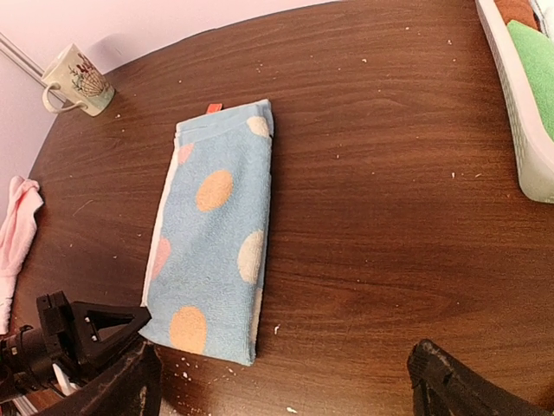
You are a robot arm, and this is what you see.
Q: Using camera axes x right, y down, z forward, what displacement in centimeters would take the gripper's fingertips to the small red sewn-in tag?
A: (-8.5, -17.7, 25.3)
